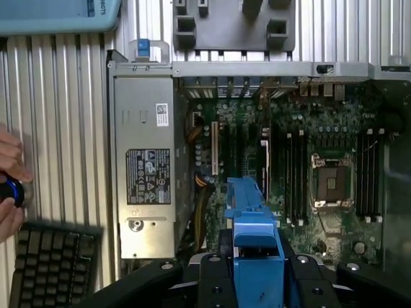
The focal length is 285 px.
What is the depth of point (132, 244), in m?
0.330
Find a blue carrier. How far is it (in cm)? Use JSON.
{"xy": [252, 235], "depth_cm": 11.9}
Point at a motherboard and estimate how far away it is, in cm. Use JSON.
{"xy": [303, 156], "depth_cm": 47.5}
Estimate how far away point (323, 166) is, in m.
0.480
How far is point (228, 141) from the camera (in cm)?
47.4
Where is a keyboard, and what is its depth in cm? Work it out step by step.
Position in the image: (50, 270)
Opposite edges: (15, 269), (92, 279)
Apparent span = √((92 − 15)² + (279 − 269)²) = 78 px
True span ≈ 12.6 cm
Depth = focal length × true span / apparent span = 285 × 12.6 / 78 = 46.0 cm
